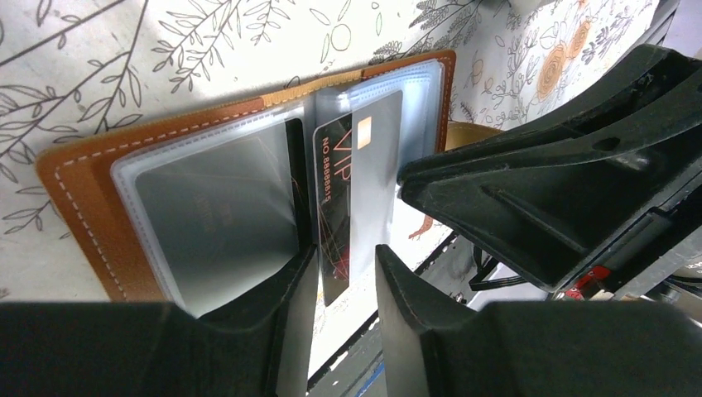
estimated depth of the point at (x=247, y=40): 0.104 metres.
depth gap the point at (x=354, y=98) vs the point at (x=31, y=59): 0.051 metres.
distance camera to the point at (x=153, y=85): 0.092 metres.
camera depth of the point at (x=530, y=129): 0.159 metres.
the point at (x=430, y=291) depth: 0.092 metres.
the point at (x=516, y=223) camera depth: 0.155 metres.
